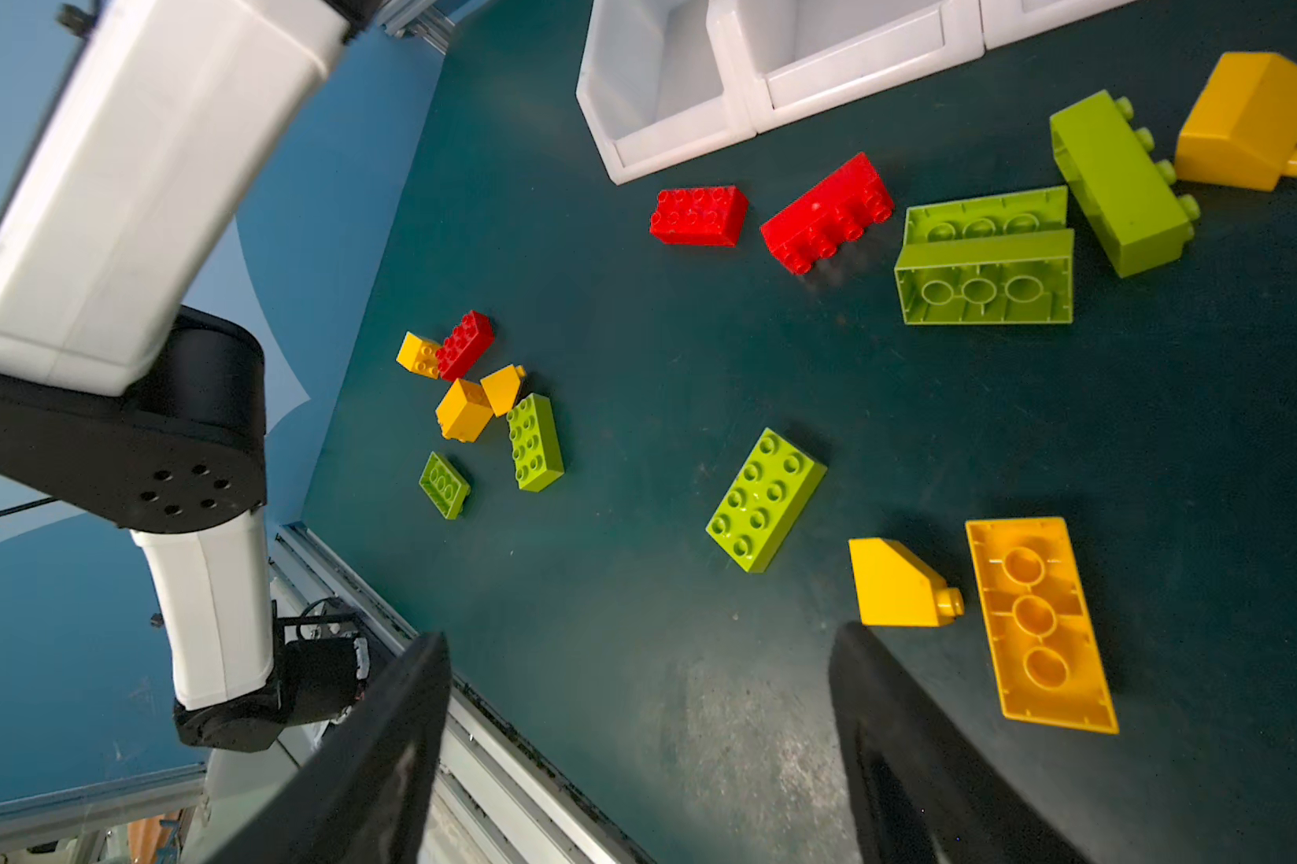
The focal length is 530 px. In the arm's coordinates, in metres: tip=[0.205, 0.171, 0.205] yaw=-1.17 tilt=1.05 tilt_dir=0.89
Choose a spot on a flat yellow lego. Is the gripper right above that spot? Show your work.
Flat yellow lego: pixel (1039, 624)
Where the gripper would land: (913, 645)
Gap right in the image ≈ 0.048 m
Gap up in the image ≈ 0.009 m
Image right, in the arm's axes = (cos(yaw), sin(yaw)) = (cos(-1.17), sin(-1.17)) = (0.390, -0.921)
Image up, in the arm's axes = (-sin(yaw), cos(yaw)) = (0.921, 0.390)
Move = gap right × image right + gap up × image up = 0.048 × (0.390, -0.921) + 0.009 × (0.921, 0.390) = (0.027, -0.041) m
Goal = tip + move = (0.205, 0.171) + (0.027, -0.041) = (0.232, 0.130) m
Distance to move = √(0.027² + (-0.041)²) = 0.049 m
Lined up (within 0.02 m)? 0.049 ≥ 0.02, so no
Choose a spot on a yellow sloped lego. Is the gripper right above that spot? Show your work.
Yellow sloped lego: pixel (896, 584)
Where the gripper would land: (913, 645)
Gap right in the image ≈ 0.005 m (as if seen from straight overhead; perspective puts the point's pixel left of the landing spot)
Gap up in the image ≈ 0.023 m
Image right, in the arm's axes = (cos(yaw), sin(yaw)) = (cos(-1.17), sin(-1.17)) = (0.390, -0.921)
Image up, in the arm's axes = (-sin(yaw), cos(yaw)) = (0.921, 0.390)
Move = gap right × image right + gap up × image up = 0.005 × (0.390, -0.921) + 0.023 × (0.921, 0.390) = (0.023, 0.004) m
Goal = tip + move = (0.205, 0.171) + (0.023, 0.004) = (0.228, 0.175) m
Distance to move = √(0.023² + 0.004²) = 0.023 m
Lined up (within 0.02 m)? 0.023 ≥ 0.02, so no
